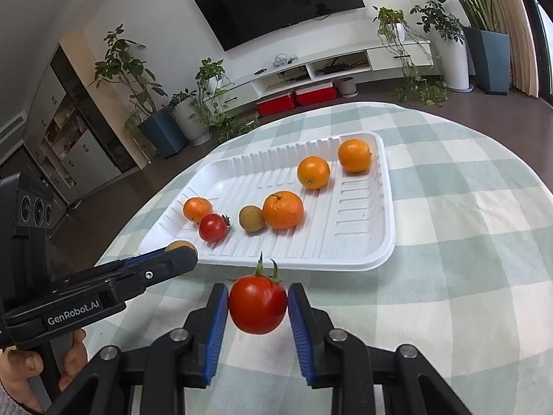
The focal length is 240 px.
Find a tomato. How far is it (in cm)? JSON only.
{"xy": [257, 304], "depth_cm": 10.6}
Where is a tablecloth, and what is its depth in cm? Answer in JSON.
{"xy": [452, 271], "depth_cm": 11.5}
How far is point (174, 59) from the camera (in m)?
1.679
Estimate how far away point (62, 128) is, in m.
2.509
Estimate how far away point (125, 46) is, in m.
1.532
